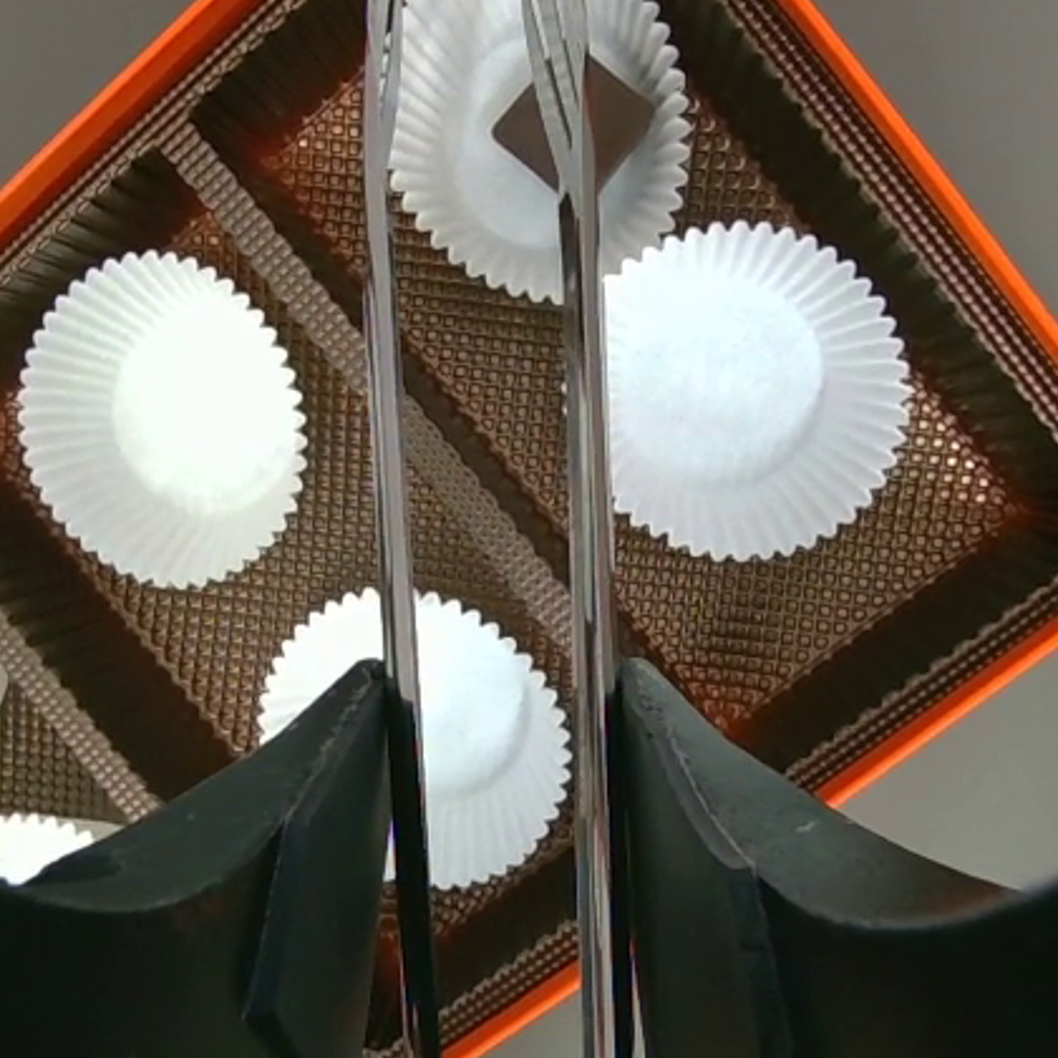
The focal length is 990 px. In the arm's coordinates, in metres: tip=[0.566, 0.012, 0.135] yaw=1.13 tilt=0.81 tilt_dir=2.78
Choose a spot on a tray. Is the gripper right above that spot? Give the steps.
Tray: at (1023, 512)
Going straight down, the gripper lands at: (532, 623)
Offset right in the image ≈ 0.111 m
Offset up in the image ≈ 0.025 m
Image right, in the arm's axes = (cos(yaw), sin(yaw)) = (cos(1.13), sin(1.13)) = (0.427, 0.904)
Image up, in the arm's axes = (-sin(yaw), cos(yaw)) = (-0.904, 0.427)
Move = offset right × image right + offset up × image up = 0.111 × (0.427, 0.904) + 0.025 × (-0.904, 0.427) = (0.025, 0.111) m
Goal = tip + move = (0.566, 0.012) + (0.025, 0.111) = (0.591, 0.123) m
Length of the move = √(0.025² + 0.111²) = 0.114 m
Lined up (within 0.02 m)? 0.114 ≥ 0.02, so no
